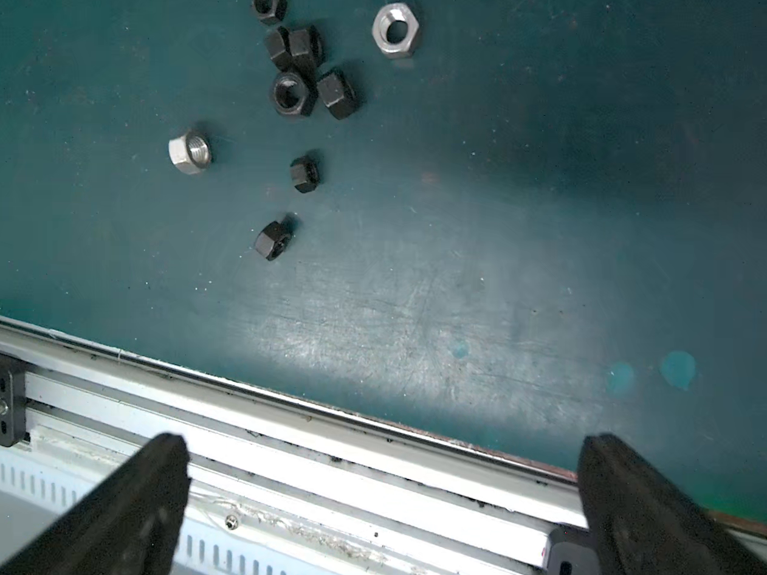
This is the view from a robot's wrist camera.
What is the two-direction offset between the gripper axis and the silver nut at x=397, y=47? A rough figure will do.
right: 0.01m, up: 0.07m

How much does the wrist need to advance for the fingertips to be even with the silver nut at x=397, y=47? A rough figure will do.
0.18m

